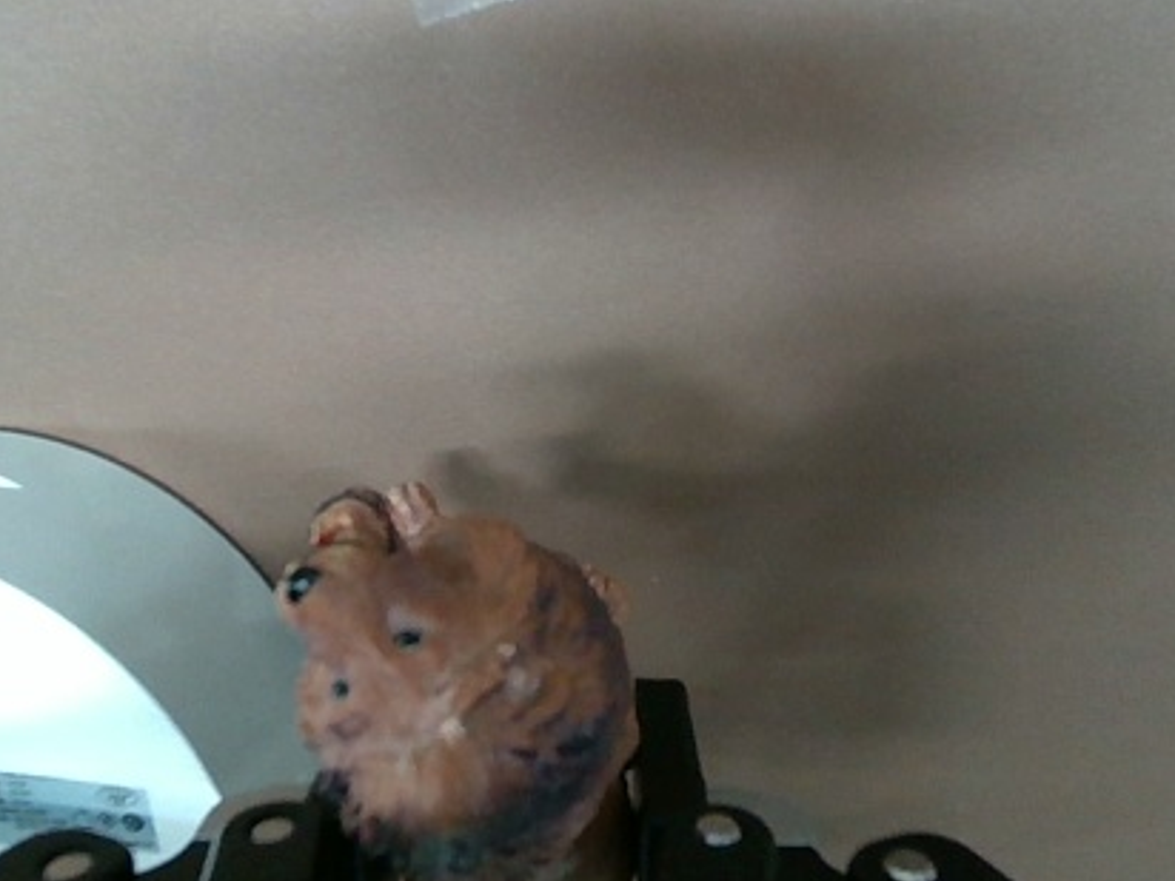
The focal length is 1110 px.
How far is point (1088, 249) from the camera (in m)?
0.155
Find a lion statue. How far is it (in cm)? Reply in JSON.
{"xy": [469, 691], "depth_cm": 11.4}
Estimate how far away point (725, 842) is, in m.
0.115
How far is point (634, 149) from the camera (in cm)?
15.9
